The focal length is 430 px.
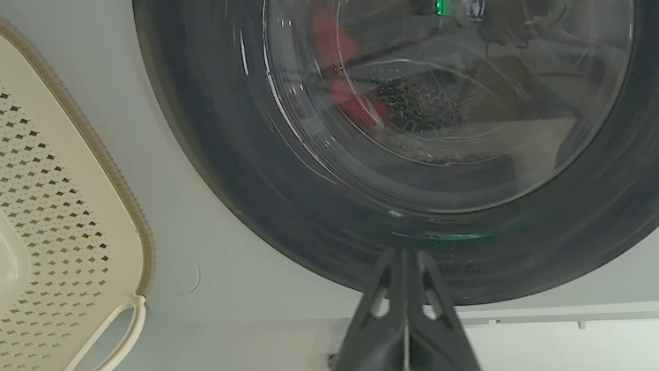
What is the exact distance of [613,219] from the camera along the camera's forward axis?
31.5cm

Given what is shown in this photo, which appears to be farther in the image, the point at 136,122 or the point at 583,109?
the point at 136,122

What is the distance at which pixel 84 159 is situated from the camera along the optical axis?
1.375 ft

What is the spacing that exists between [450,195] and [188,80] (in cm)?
23.6

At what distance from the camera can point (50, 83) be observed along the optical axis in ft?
1.27

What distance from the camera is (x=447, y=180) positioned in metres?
0.39

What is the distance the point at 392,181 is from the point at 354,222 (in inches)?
2.06

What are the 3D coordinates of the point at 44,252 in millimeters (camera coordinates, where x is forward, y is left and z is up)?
(441, 257, -62)

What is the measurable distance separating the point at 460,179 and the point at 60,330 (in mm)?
365

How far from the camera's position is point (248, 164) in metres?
0.39

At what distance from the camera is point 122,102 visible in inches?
16.79

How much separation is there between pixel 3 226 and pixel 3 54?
0.17m

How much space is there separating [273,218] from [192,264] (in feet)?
0.56

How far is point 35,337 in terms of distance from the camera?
1.291ft

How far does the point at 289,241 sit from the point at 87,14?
25.0cm

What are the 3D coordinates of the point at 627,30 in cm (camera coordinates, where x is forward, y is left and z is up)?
(28.6, -22.1, 11.7)

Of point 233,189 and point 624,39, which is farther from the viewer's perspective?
point 233,189

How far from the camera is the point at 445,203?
0.38 meters

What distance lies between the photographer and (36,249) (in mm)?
443

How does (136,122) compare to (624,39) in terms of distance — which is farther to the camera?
(136,122)

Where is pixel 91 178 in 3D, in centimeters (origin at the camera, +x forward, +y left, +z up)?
(42.5, 20.9, 0.6)
